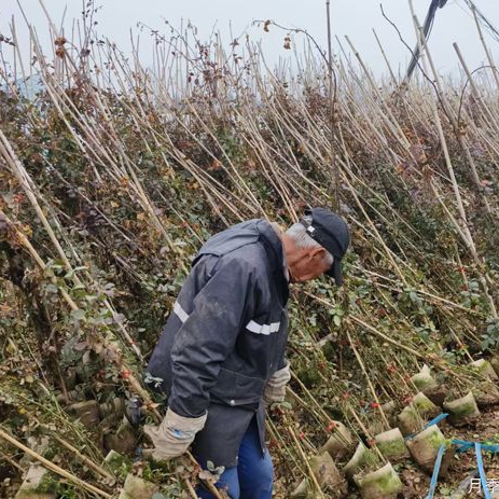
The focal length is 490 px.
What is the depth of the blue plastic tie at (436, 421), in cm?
295.0
